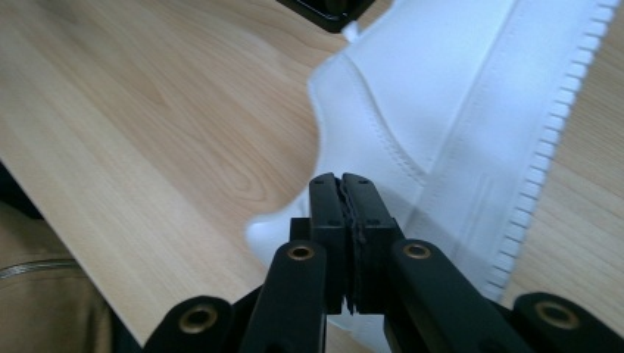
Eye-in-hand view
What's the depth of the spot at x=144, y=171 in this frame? 23.4cm
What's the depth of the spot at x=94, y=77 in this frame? 27.1cm
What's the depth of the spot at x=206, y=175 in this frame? 22.5cm
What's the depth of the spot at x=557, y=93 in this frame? 11.4cm
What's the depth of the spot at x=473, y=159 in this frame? 11.5cm
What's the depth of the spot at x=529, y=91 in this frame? 11.6cm
